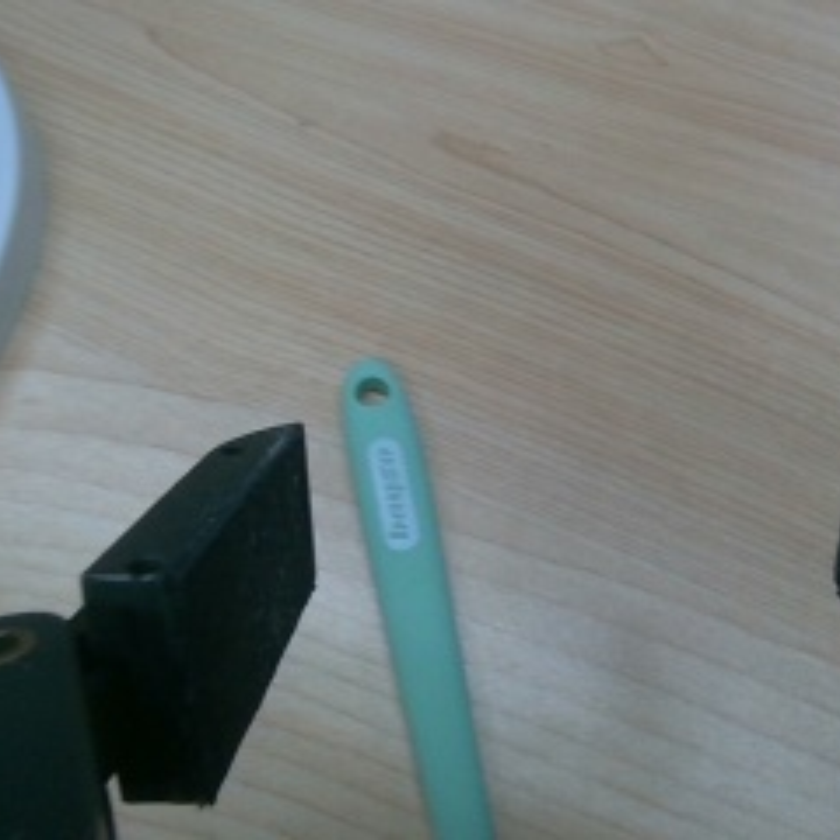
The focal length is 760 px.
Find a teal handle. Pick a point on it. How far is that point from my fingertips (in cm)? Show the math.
Where the fingertips would meet: at (573, 463), depth: about 11.2 cm
Teal handle: at (386, 463), depth: about 15.6 cm
Forward = object depth - fingertip depth = 15.6 - 11.2 = 4.4 cm
Right of the fingertips: about -3.5 cm
Down from the fingertips: about 0.3 cm
Distance = sqrt(forward^2 + right^2 + down^2) = sqrt(4.4^2 + (-3.5)^2 + 0.3^2) = 5.6 cm
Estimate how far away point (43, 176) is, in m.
0.189
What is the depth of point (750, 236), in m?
0.199
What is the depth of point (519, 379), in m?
0.175
